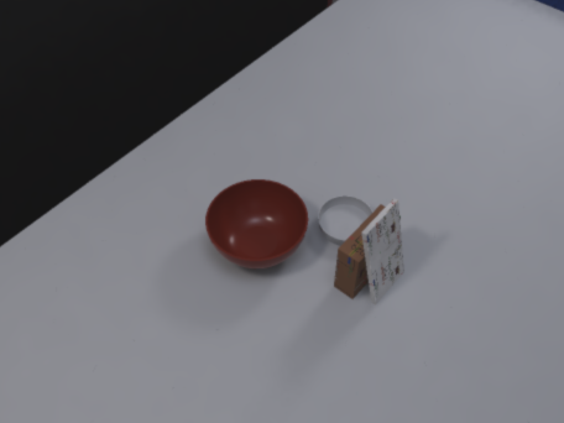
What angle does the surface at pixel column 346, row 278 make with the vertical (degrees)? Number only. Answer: 0
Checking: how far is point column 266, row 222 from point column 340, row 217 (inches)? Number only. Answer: 4
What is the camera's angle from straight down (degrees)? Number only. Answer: 38
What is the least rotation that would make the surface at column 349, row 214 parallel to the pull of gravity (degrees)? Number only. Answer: 90
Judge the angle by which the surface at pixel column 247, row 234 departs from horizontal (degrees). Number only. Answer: 2
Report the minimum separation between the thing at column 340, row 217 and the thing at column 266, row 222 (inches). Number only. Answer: 1
